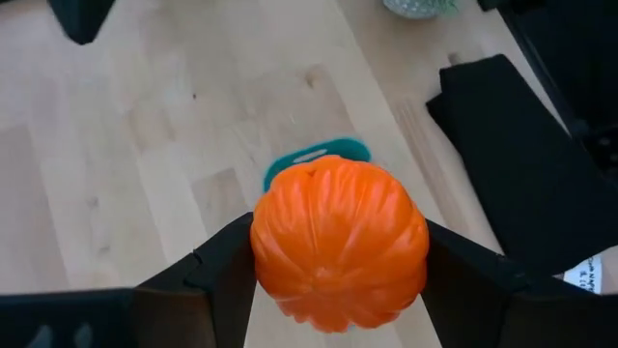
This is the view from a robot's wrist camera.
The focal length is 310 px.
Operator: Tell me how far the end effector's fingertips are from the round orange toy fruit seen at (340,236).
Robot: 36mm.
